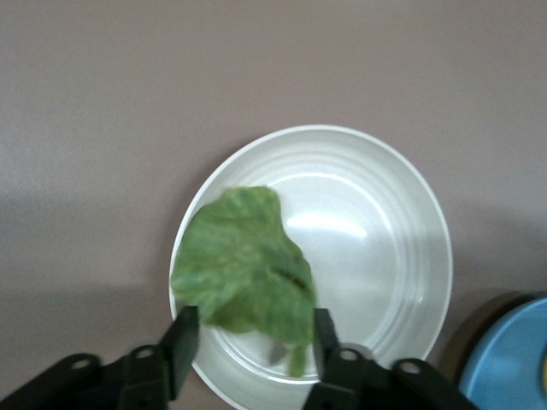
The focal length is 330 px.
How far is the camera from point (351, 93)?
0.249 meters

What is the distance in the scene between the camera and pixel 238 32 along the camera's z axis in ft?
0.749

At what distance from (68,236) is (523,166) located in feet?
1.179

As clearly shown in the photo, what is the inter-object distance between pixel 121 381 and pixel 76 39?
202mm

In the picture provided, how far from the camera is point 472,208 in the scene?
0.275m

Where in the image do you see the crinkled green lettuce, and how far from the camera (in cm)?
(243, 272), 19.2 cm

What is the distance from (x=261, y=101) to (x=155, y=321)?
0.165m

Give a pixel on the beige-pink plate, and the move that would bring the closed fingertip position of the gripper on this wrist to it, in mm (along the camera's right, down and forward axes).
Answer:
(385, 248), offset (91, -33, 82)

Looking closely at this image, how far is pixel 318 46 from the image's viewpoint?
24.3cm

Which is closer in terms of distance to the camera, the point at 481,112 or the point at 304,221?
the point at 304,221

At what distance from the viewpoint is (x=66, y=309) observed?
20.1 centimetres

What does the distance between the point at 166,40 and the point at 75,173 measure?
0.104 m

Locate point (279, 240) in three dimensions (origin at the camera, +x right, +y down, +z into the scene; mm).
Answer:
(2, 19, 203)

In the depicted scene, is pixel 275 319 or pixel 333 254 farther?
pixel 333 254

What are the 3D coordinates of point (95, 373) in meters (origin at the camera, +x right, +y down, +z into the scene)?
(-0.060, 0.054, 0.108)

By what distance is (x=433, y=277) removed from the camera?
9.68 inches

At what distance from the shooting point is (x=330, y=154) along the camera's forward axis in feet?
0.751

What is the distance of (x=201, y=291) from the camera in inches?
7.40

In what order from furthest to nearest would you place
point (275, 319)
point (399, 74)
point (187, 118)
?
point (399, 74) > point (187, 118) > point (275, 319)
